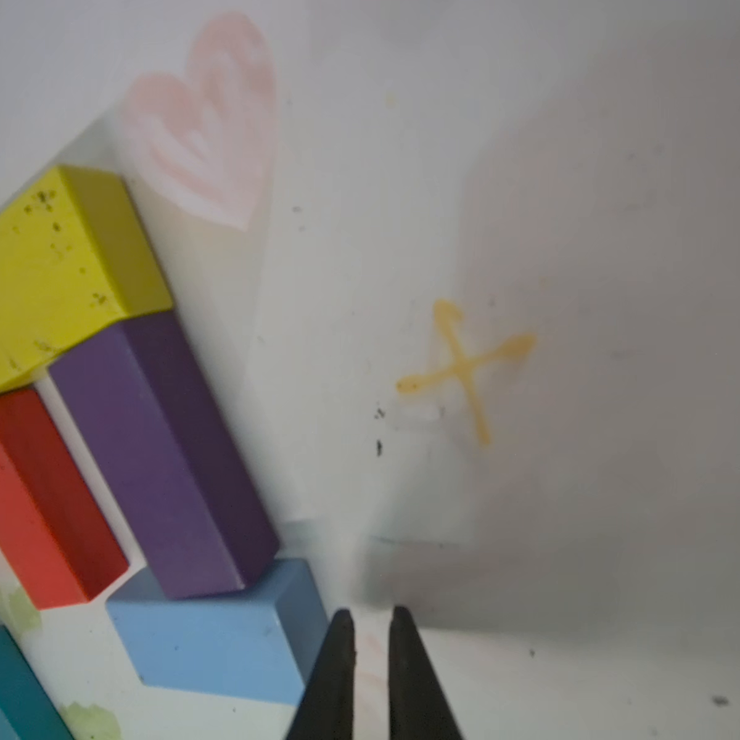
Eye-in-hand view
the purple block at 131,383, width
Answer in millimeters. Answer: 32mm
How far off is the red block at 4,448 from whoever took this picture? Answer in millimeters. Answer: 114mm
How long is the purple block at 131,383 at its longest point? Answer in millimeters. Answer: 61mm
